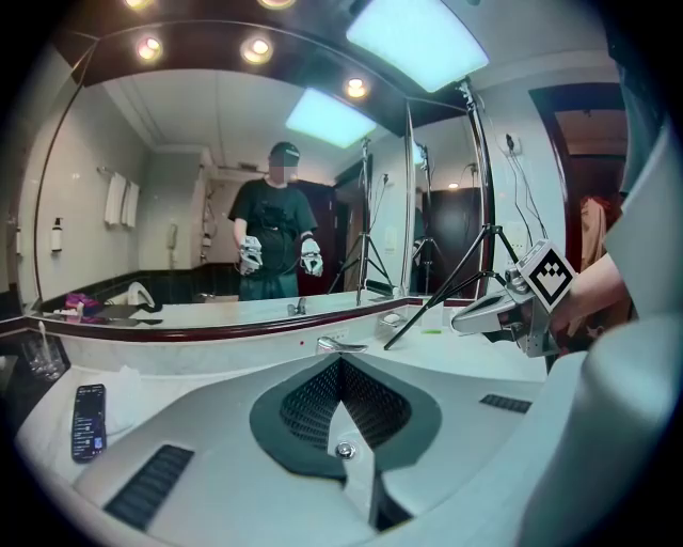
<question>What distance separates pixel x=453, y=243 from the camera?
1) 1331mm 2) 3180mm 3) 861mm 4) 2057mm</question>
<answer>3</answer>
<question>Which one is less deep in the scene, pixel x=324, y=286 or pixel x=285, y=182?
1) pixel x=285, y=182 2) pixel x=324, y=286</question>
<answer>1</answer>
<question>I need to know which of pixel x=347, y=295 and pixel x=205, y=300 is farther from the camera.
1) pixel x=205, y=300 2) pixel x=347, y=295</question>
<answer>1</answer>
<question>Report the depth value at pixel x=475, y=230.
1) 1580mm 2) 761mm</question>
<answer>2</answer>
